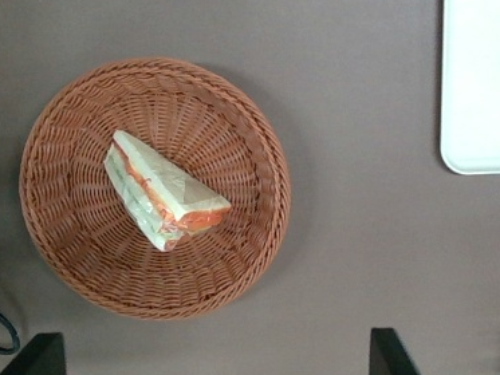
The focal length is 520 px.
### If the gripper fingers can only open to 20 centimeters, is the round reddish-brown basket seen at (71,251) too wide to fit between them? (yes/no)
yes

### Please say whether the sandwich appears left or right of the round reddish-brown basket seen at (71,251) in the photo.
right

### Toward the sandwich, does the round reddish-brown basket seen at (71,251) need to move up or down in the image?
up

